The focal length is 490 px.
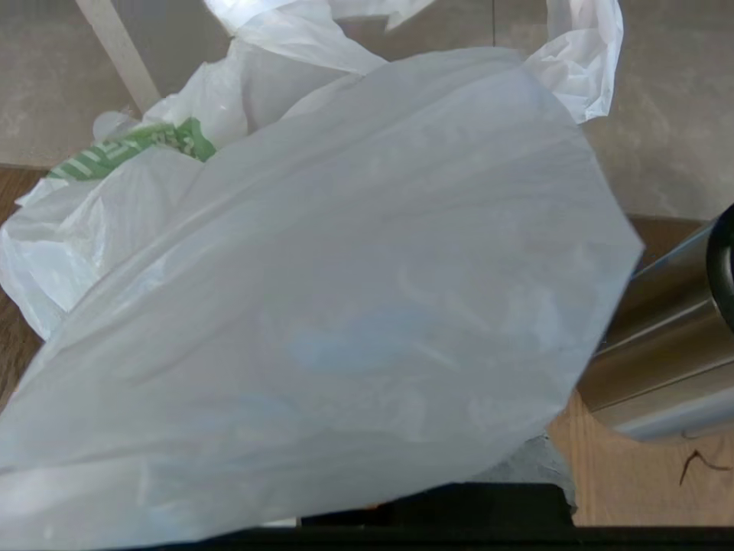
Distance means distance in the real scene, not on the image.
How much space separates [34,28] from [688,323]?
120.9 cm

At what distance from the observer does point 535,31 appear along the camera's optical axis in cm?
97.5

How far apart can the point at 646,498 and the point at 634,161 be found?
54.2cm

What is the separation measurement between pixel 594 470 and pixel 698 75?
2.524 ft

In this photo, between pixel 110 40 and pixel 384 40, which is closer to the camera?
pixel 110 40

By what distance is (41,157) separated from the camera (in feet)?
2.76

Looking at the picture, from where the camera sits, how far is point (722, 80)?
3.088 feet

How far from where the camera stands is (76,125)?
34.27 inches

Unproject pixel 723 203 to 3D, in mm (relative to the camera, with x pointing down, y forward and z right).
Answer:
(-119, 824, 593)

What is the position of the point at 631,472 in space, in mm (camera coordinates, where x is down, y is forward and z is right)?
(277, 692, 371)

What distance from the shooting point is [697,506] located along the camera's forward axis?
0.69m

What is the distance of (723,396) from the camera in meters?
0.49

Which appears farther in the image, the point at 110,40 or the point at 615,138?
the point at 615,138

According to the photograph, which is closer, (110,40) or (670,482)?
(110,40)

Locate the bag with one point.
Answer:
[332, 307]

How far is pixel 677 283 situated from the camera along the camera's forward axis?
1.625 feet

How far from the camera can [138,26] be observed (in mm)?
605

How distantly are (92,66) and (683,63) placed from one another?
1133 mm
